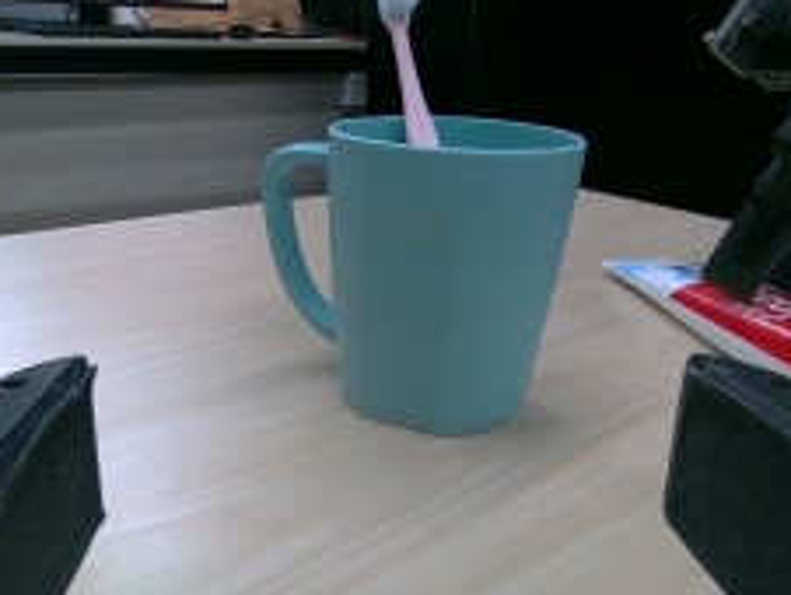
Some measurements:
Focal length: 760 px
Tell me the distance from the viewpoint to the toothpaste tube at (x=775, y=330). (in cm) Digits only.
30.6
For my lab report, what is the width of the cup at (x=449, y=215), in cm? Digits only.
11.2
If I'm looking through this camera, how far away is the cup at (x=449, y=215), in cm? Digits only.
23.1
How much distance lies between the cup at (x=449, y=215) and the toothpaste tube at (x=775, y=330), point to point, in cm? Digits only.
16.8
